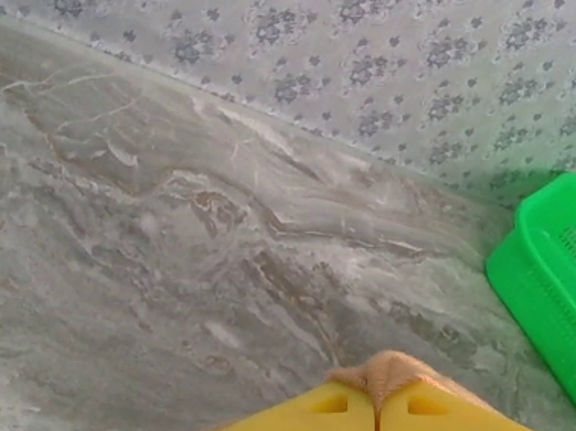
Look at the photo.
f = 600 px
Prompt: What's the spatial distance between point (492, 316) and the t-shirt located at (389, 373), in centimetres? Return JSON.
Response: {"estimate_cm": 65.5}

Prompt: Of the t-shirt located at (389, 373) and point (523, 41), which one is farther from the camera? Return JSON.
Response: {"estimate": "point (523, 41)"}

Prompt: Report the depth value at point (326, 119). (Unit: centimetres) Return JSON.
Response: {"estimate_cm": 70.5}

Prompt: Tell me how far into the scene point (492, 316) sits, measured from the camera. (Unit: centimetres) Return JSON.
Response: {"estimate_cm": 69.5}

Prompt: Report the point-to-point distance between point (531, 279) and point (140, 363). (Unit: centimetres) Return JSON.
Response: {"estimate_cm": 43.1}

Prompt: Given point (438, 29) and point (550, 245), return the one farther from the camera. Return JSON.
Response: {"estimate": "point (550, 245)"}

